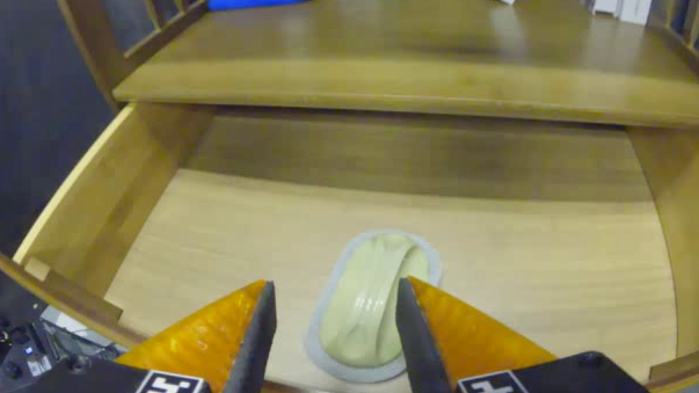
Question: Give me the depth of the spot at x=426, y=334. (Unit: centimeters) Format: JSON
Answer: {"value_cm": 10.8}

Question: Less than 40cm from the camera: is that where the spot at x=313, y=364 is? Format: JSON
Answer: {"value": true}

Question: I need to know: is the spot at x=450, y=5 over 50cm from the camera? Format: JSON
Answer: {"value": false}

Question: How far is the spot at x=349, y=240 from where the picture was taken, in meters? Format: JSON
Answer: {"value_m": 0.300}

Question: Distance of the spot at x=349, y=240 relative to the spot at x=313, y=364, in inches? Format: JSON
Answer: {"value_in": 4.6}

